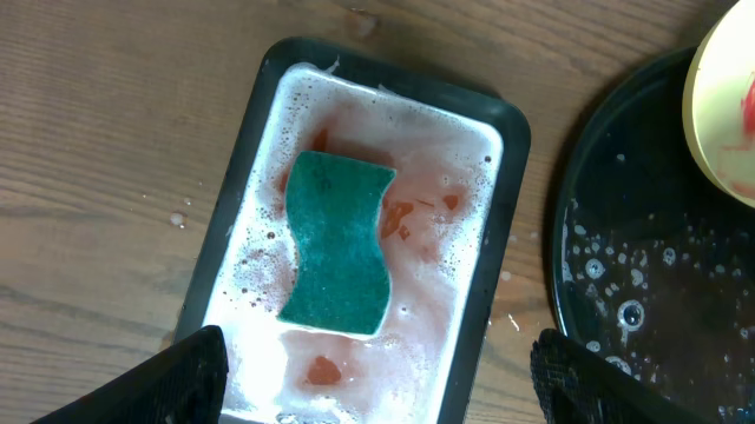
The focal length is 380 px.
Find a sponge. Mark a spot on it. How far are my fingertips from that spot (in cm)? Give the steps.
Where the fingertips would meet: at (376, 348), depth: about 9.5 cm
Sponge: at (336, 187), depth: about 27.3 cm
Forward = object depth - fingertip depth = 27.3 - 9.5 = 17.8 cm
Right of the fingertips: about -3.0 cm
Down from the fingertips: about -5.2 cm
Straight-line distance = sqrt(forward^2 + right^2 + down^2) = sqrt(17.8^2 + (-3.0)^2 + (-5.2)^2) = 18.8 cm
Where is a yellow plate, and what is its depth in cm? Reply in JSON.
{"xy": [720, 87], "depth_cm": 30.1}
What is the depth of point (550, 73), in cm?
31.0
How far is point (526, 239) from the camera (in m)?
0.298
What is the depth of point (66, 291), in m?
0.258
